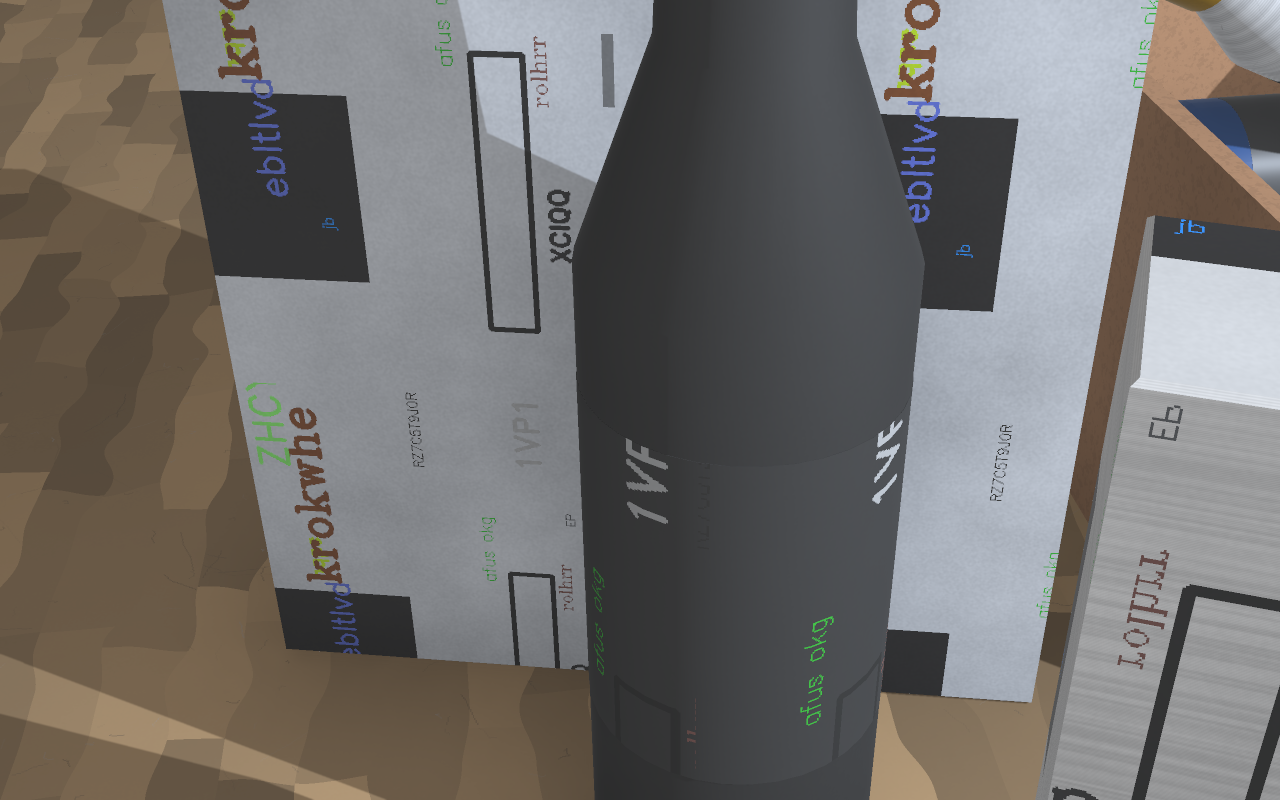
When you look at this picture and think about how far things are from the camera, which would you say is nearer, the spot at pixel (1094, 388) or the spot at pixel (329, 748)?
spot at pixel (329, 748)

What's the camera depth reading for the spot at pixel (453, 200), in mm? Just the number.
305

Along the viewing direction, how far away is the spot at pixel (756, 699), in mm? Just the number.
279

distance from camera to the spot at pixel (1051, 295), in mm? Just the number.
302

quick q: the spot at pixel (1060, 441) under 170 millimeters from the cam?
Nope

